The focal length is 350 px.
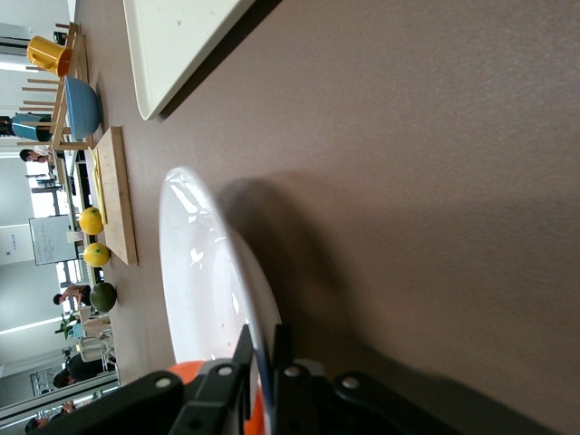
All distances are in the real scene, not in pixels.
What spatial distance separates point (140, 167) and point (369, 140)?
0.44 metres

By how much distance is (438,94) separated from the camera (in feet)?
0.36

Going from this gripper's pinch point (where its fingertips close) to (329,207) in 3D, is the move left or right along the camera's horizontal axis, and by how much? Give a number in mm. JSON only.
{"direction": "right", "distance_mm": 28}

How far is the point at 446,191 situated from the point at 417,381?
0.239 ft

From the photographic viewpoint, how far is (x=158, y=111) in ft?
1.13

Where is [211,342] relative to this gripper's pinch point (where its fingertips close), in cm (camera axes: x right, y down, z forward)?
(-5.4, 3.9, 11.7)

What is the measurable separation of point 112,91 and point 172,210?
46.3cm

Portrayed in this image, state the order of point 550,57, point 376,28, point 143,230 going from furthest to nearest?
point 143,230, point 376,28, point 550,57

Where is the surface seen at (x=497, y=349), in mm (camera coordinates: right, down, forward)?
(62, 39, 105)

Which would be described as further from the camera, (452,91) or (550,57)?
(452,91)

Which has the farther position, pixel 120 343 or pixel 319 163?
pixel 120 343

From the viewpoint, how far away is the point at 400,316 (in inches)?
5.32

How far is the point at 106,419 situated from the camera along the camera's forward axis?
0.09 meters

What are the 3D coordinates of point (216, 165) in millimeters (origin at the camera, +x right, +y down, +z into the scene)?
(-58, -41, 266)

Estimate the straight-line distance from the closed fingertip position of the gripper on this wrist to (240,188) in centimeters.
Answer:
10.9

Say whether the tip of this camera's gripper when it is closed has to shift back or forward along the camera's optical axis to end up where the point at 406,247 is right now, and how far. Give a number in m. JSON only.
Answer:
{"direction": "back", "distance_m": 0.035}

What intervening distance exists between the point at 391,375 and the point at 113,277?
1014 millimetres

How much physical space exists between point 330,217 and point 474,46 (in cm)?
8.6

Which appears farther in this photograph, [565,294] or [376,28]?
[376,28]

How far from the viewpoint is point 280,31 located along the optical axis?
176 mm

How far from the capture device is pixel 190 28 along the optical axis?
0.27m

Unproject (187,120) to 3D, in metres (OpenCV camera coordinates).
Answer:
(-0.093, -0.086, 0.309)

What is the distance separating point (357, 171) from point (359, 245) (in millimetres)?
31

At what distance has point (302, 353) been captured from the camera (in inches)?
7.68

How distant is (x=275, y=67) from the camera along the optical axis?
18.4cm

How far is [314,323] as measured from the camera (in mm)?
182

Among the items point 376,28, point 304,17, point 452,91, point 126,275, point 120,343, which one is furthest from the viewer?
point 120,343
